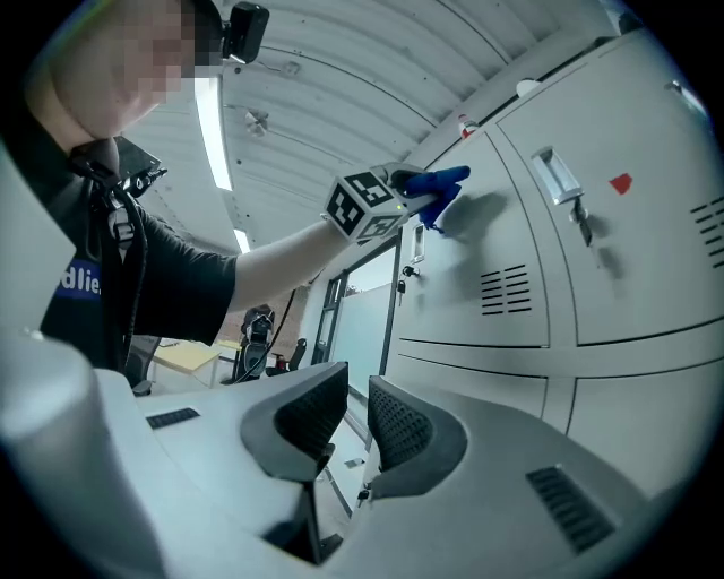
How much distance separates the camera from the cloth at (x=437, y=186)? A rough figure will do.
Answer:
~24cm.
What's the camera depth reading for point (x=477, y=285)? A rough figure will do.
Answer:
~22cm.
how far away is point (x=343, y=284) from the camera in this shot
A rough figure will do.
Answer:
~329cm.
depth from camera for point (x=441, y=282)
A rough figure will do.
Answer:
~29cm.
